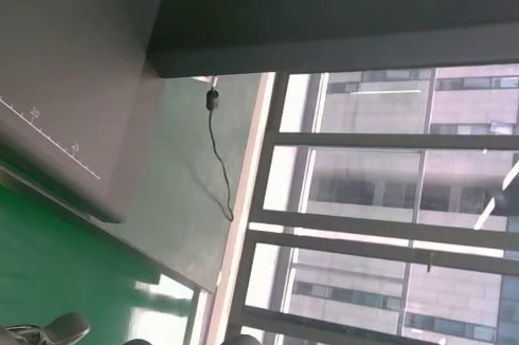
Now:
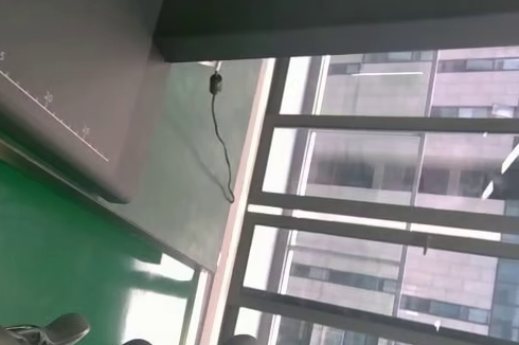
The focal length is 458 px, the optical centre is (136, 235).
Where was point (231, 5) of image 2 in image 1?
[226, 20]
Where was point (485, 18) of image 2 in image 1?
[489, 30]
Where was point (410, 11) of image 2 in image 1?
[411, 23]
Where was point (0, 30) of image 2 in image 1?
out of view
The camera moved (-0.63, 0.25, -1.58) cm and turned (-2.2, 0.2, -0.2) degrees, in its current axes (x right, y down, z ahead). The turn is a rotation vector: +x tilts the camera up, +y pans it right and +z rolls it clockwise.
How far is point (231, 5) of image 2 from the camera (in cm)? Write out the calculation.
Match in image 1: (226, 20)
Lens distortion: small
Without the rotation = (226, 20) rotated by (2.2, -0.2, 0.2) degrees = (227, -1)
Shift in y = -1 - 5 = -6 px, too small to triangulate
Depth ≈ 38.7 cm
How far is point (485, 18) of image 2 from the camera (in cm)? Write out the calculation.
Match in image 1: (489, 30)
Lens distortion: too large to triangulate
Depth ≈ 29.7 cm
